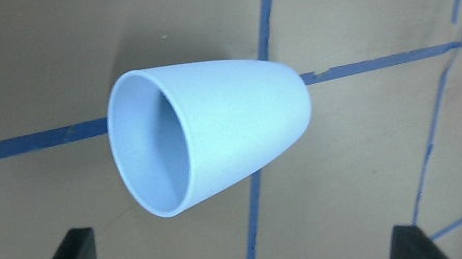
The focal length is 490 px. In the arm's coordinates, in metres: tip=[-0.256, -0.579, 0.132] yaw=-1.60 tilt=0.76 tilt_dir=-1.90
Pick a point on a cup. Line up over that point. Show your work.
Cup: pixel (192, 127)
Spot straight below the gripper: (48, 110)
Offset right in the image ≈ 0.038 m
Offset up in the image ≈ 0.003 m
Image right, in the arm's axes = (cos(yaw), sin(yaw)) = (cos(-1.60), sin(-1.60)) = (-0.029, -1.000)
Image up, in the arm's axes = (-sin(yaw), cos(yaw)) = (1.000, -0.029)
Move = offset right * image right + offset up * image up = 0.038 * (-0.029, -1.000) + 0.003 * (1.000, -0.029) = (0.002, -0.038) m
New position = tip + move = (-0.256, -0.579) + (0.002, -0.038) = (-0.254, -0.617) m
Length of the move = sqrt(0.002^2 + (-0.038)^2) = 0.038 m
Lined up to begin with (within 0.02 m)? 0.038 >= 0.02, so no
